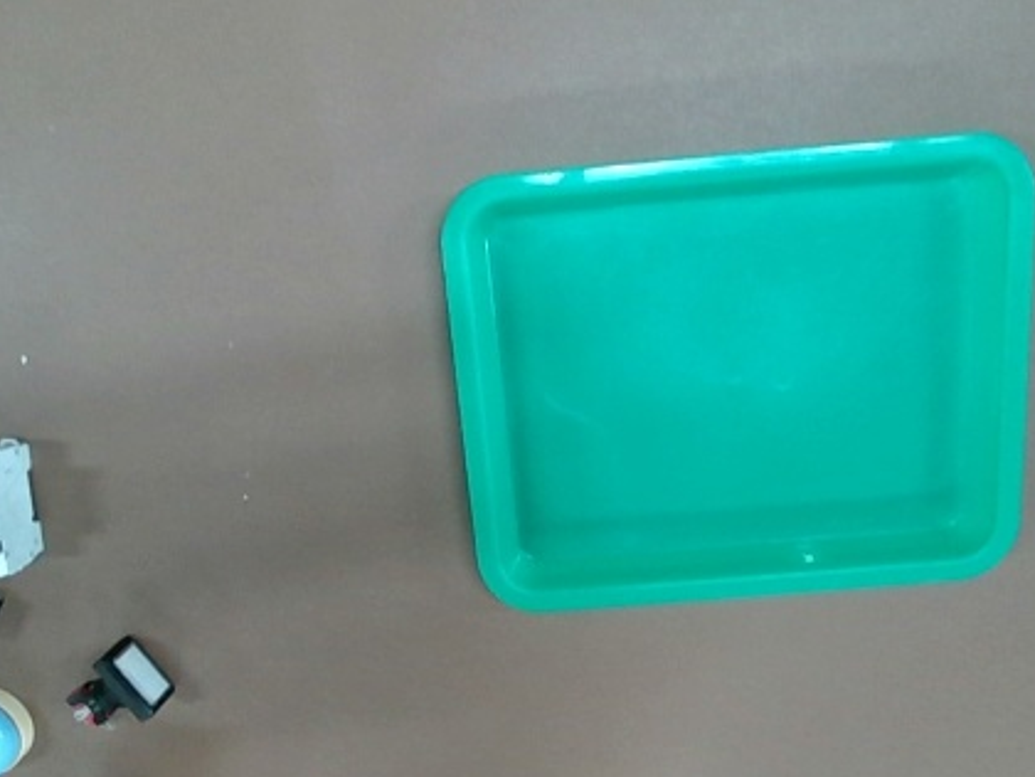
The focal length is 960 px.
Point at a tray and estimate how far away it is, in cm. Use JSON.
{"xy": [745, 366], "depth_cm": 57.8}
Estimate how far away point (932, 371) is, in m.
0.57
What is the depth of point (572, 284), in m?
0.57
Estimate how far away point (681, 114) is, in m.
0.54
